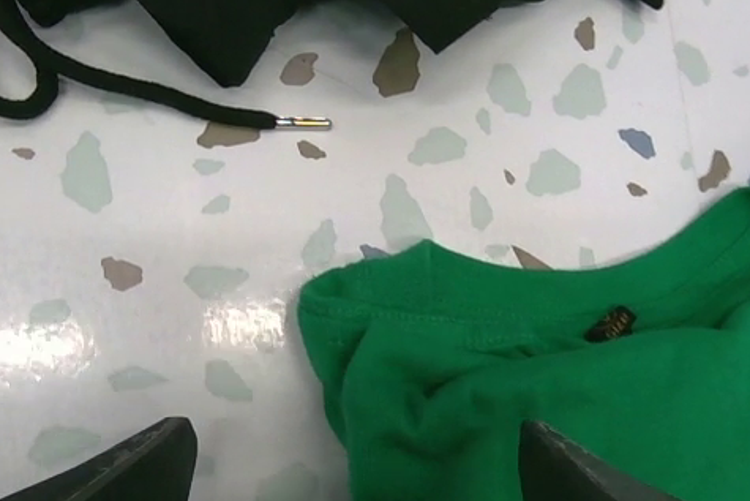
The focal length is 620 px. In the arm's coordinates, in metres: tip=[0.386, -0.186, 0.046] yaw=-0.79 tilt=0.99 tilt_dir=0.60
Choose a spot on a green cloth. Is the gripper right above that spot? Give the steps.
Green cloth: pixel (738, 400)
Going straight down, the gripper lands at: (332, 431)
Error right in the image ≈ 0.119 m
Error up in the image ≈ 0.008 m
Image right, in the arm's axes = (cos(yaw), sin(yaw)) = (cos(-0.79), sin(-0.79)) = (0.704, -0.710)
Image up, in the arm's axes = (-sin(yaw), cos(yaw)) = (0.710, 0.704)
Move = error right × image right + error up × image up = 0.119 × (0.704, -0.710) + 0.008 × (0.710, 0.704) = (0.089, -0.079) m
New position = tip + move = (0.386, -0.186) + (0.089, -0.079) = (0.475, -0.265) m
Length of the move = √(0.089² + (-0.079)²) = 0.119 m
Lined up (within 0.02 m)? 0.119 ≥ 0.02, so no
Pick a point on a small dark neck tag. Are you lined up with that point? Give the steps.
Small dark neck tag: pixel (616, 324)
Going straight down, the gripper lands at: (332, 431)
Error right in the image ≈ 0.093 m
Error up in the image ≈ 0.033 m
Image right, in the arm's axes = (cos(yaw), sin(yaw)) = (cos(-0.79), sin(-0.79)) = (0.704, -0.710)
Image up, in the arm's axes = (-sin(yaw), cos(yaw)) = (0.710, 0.704)
Move = error right × image right + error up × image up = 0.093 × (0.704, -0.710) + 0.033 × (0.710, 0.704) = (0.089, -0.043) m
New position = tip + move = (0.386, -0.186) + (0.089, -0.043) = (0.475, -0.229) m
Length of the move = √(0.089² + (-0.043)²) = 0.099 m
Lined up (within 0.02 m)? 0.099 ≥ 0.02, so no
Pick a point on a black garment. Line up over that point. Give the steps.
Black garment: pixel (218, 3)
Going straight down, the gripper lands at: (332, 431)
Error right in the image ≈ -0.036 m
Error up in the image ≈ 0.106 m
Image right, in the arm's axes = (cos(yaw), sin(yaw)) = (cos(-0.79), sin(-0.79)) = (0.704, -0.710)
Image up, in the arm's axes = (-sin(yaw), cos(yaw)) = (0.710, 0.704)
Move = error right × image right + error up × image up = -0.036 × (0.704, -0.710) + 0.106 × (0.710, 0.704) = (0.050, 0.100) m
New position = tip + move = (0.386, -0.186) + (0.050, 0.100) = (0.436, -0.086) m
Length of the move = √(0.050² + 0.100²) = 0.112 m
Lined up to begin with (within 0.02 m)? 0.112 ≥ 0.02, so no
